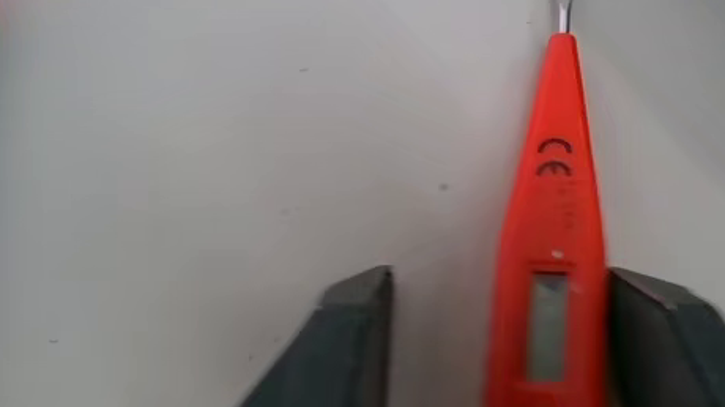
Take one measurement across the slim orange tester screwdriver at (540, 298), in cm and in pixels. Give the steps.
Real size ≈ 1.7 cm
Endpoints: (494, 295), (606, 303)
Apparent size = √((606 - 494)² + (303 - 295)²) = 112 px
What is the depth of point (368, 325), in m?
0.082
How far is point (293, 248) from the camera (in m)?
0.106
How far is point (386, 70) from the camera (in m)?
0.115
